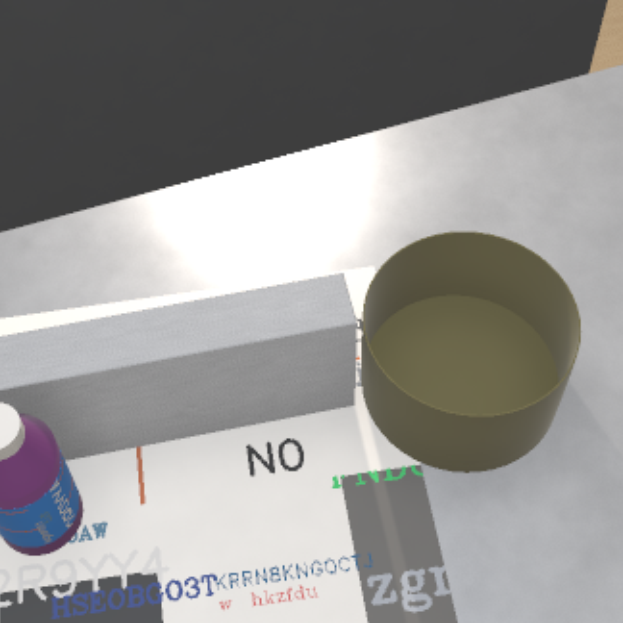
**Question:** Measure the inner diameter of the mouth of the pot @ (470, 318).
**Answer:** approximately 13 cm

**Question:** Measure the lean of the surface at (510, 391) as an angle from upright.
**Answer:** approximately 90°

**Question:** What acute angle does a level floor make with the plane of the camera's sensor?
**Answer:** approximately 32°

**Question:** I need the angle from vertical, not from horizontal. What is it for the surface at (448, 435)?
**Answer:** approximately 0°

